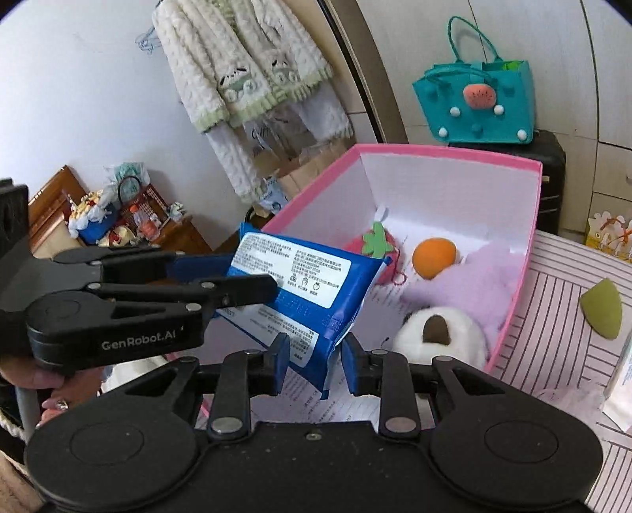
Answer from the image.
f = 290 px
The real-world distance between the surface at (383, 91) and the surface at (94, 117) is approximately 1.333 meters.
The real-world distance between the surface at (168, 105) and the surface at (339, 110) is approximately 0.876 meters.
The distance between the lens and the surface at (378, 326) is 0.266 meters.
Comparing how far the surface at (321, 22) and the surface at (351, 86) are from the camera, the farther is the surface at (351, 86).
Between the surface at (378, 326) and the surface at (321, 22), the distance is 1.168 meters.
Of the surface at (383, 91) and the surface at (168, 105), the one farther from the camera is the surface at (168, 105).
